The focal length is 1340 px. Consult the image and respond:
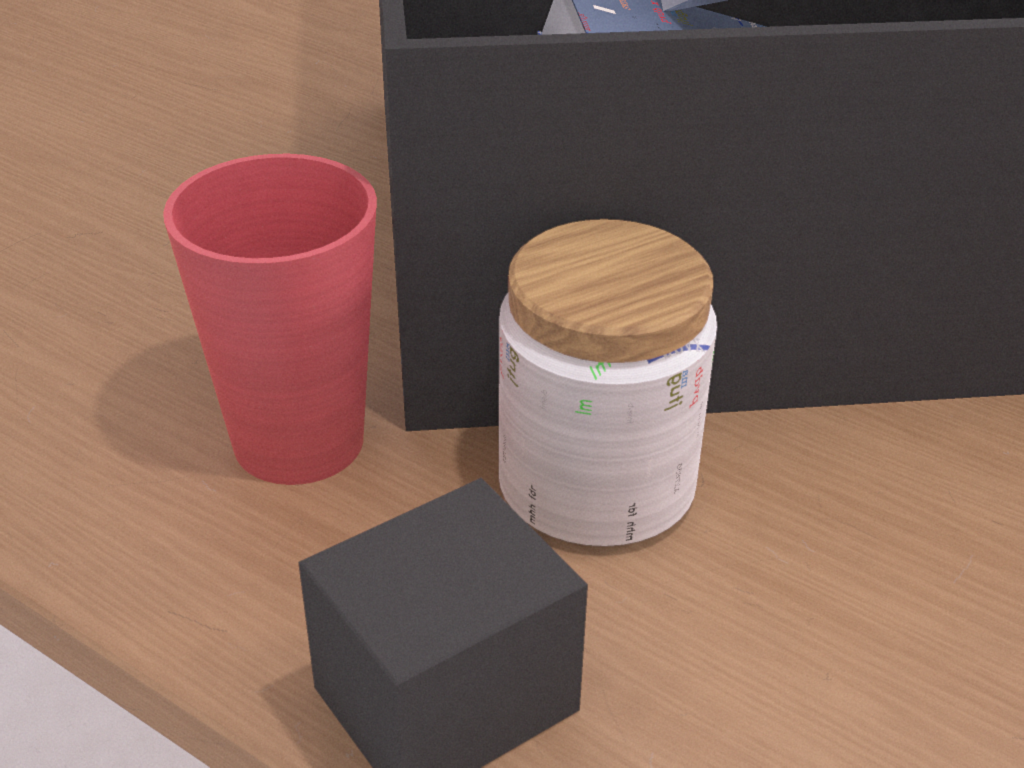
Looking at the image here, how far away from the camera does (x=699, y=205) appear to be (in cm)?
50.4

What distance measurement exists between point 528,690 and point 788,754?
0.089m

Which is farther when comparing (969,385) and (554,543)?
(969,385)

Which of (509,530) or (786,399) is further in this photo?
(786,399)

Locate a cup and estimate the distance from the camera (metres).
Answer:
[281,307], 0.468 metres

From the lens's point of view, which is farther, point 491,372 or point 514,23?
point 514,23

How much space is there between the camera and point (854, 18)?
30.77 inches

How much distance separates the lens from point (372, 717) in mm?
408

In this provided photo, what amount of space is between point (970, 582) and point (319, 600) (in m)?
0.244

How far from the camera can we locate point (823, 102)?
483 mm

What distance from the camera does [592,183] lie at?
494mm

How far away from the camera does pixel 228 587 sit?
489mm

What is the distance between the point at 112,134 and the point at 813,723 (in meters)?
0.519

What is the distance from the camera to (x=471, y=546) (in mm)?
420

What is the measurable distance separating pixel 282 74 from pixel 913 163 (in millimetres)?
444

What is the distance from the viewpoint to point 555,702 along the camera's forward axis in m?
0.434

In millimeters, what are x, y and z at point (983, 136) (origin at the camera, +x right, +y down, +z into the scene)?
(176, -92, 499)

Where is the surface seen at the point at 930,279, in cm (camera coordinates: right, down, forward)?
(16.8, -4.2, 53.8)
